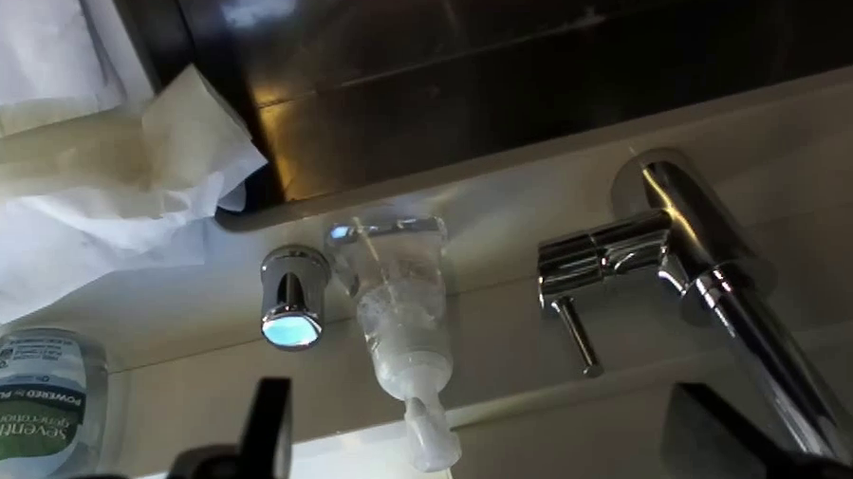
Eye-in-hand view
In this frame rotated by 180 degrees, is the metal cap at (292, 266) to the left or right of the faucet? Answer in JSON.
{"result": "right"}
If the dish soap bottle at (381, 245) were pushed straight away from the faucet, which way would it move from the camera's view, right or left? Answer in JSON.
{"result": "left"}
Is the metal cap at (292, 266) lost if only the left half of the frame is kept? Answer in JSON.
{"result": "no"}
